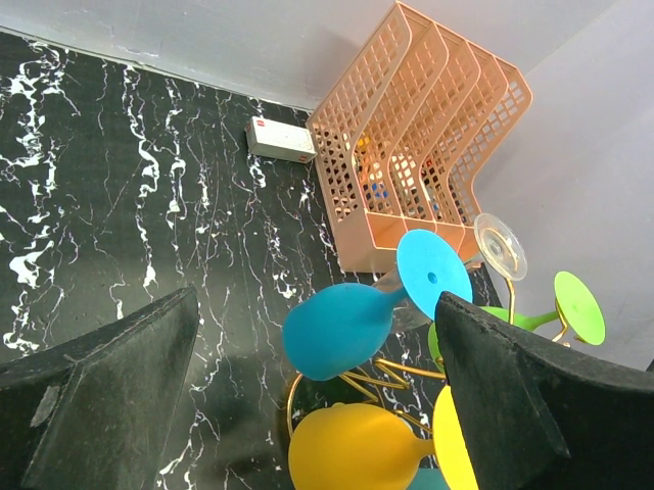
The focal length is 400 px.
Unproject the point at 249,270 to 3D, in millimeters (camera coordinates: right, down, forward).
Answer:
(-98, 31, 565)

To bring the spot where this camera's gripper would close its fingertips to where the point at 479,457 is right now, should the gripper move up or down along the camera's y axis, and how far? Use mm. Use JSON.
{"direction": "down", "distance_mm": 37}

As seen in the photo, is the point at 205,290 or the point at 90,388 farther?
the point at 205,290

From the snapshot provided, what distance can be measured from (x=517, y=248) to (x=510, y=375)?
0.32 metres

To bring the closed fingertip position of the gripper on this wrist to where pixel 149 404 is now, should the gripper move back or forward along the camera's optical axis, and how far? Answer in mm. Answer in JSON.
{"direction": "back", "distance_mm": 42}

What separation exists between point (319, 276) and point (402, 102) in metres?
0.34

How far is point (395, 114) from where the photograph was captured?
692 mm

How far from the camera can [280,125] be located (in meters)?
0.69

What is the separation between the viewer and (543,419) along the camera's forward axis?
0.08 meters

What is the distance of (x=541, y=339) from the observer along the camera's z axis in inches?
3.77

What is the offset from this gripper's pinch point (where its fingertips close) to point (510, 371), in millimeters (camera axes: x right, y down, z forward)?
(45, 9, -60)

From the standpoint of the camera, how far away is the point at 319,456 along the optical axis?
0.30m

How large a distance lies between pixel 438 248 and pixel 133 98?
0.52 meters

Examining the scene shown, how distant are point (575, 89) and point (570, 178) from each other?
0.596 ft

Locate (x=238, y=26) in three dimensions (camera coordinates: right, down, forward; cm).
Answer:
(-13.0, -35.6, 63.6)

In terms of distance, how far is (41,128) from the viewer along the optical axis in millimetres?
495

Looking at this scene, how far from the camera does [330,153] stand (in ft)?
2.35

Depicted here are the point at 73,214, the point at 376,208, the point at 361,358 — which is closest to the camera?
the point at 361,358

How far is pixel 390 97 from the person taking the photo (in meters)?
0.70

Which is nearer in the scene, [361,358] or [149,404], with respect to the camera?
[149,404]

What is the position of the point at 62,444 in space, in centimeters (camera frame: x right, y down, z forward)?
(-4.7, 3.6, 7.2)

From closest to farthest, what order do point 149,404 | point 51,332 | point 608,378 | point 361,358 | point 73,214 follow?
1. point 608,378
2. point 149,404
3. point 361,358
4. point 51,332
5. point 73,214

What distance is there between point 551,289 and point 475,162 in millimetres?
303

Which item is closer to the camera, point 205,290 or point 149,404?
point 149,404

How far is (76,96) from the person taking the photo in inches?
21.32

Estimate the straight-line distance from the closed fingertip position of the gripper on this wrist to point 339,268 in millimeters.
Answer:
510

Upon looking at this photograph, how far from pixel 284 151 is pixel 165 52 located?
0.25 m
